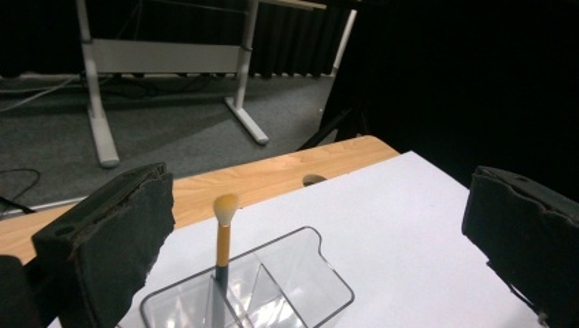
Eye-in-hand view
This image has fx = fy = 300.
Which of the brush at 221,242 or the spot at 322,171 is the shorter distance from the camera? brush at 221,242
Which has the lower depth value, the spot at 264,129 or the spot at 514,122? spot at 514,122
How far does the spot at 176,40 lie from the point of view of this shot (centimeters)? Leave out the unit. 171.5
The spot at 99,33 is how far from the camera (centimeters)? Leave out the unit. 146.5
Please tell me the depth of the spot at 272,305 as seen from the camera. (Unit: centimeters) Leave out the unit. 20.3
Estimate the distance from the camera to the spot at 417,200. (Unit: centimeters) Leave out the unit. 47.3
